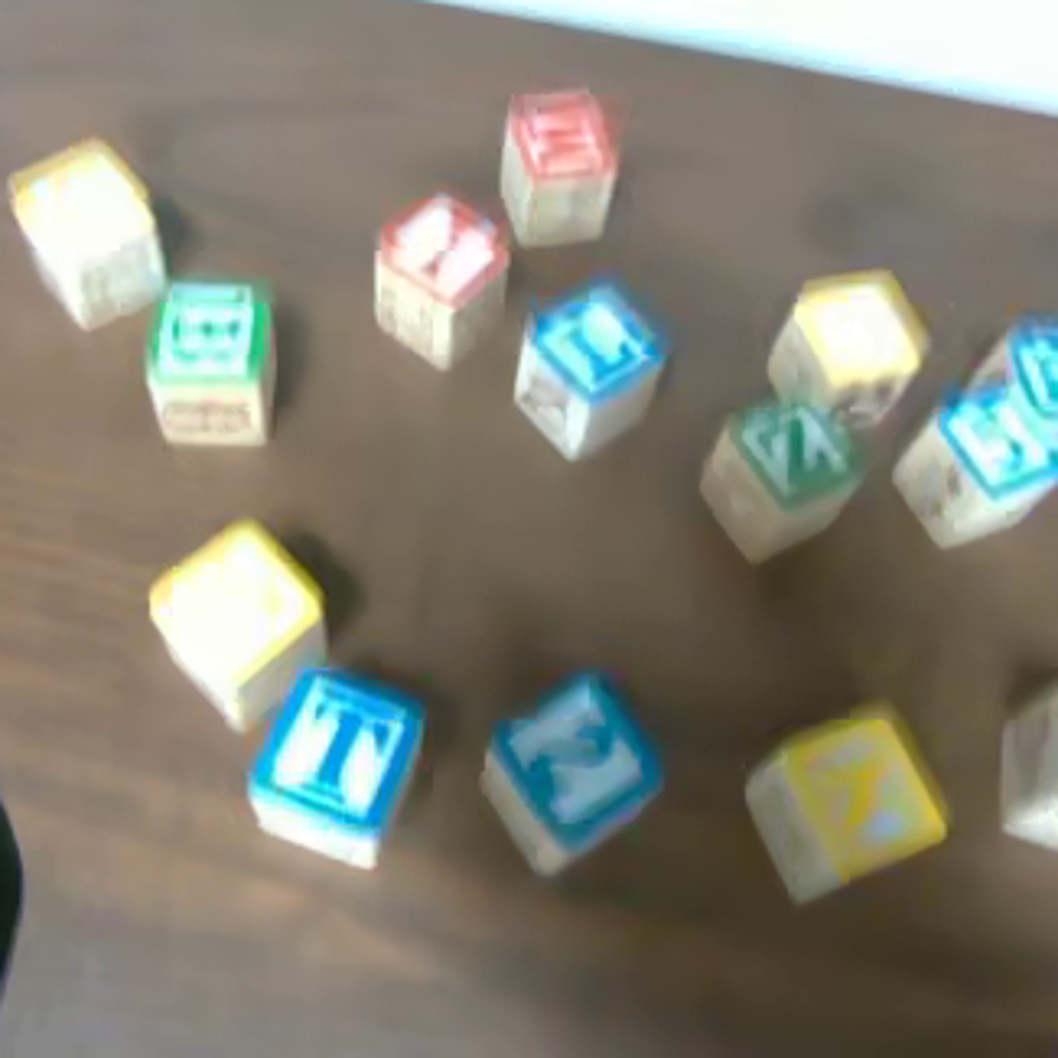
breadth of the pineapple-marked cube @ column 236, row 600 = 34 millimeters
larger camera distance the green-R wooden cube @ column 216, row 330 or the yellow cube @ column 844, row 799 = the green-R wooden cube
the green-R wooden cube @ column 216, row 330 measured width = 33 millimeters
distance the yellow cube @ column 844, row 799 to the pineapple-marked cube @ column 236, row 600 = 147 millimeters
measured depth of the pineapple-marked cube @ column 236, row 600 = 247 millimeters
